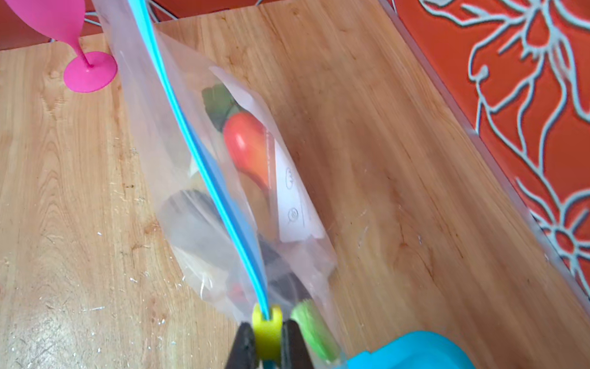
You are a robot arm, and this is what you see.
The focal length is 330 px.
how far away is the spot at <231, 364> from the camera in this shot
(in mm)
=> I'd estimate 79 millimetres.
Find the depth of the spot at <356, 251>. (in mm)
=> Roughly 384 millimetres from the viewpoint.
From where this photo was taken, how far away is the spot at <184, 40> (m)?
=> The camera is 0.489 metres from the spot at <184, 40>.
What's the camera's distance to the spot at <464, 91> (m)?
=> Close to 0.493 metres.
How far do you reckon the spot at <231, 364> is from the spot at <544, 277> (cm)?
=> Somewhere around 43.2 centimetres.
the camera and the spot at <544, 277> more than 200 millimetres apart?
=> Yes
